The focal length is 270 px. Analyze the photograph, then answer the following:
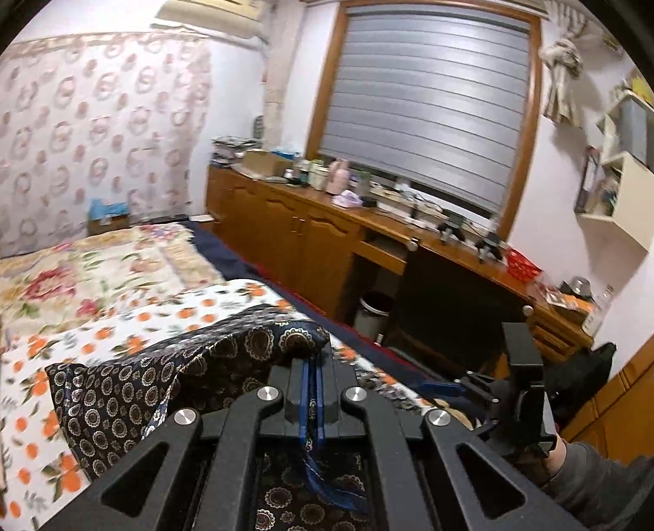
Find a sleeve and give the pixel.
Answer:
(592, 487)

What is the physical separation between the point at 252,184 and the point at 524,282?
181.0 centimetres

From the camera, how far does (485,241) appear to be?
4.003 ft

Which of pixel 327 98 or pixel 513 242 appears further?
pixel 327 98

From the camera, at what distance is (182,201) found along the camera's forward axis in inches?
77.69

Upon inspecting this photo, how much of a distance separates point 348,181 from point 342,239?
0.507 metres

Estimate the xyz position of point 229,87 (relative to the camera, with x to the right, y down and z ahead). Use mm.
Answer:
(-820, -1559, 1832)

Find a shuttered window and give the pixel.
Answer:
(423, 98)

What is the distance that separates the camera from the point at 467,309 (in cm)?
77.7

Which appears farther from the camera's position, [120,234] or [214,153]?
[214,153]

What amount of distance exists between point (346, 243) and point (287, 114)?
4.508 feet

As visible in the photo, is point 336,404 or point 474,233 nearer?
point 336,404

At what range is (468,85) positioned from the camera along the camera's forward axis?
46.40 inches

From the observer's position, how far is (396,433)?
6.0cm

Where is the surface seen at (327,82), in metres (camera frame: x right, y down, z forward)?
(0.020, -1.422, 1.729)

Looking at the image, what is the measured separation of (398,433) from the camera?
0.197 feet

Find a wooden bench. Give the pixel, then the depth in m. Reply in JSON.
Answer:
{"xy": [319, 227], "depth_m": 1.504}

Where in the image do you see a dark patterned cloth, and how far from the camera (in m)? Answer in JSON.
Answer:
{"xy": [154, 388], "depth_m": 0.200}

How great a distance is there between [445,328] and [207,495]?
97.3cm

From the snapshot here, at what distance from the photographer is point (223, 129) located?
2008 millimetres

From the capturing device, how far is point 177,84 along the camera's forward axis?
1471 millimetres
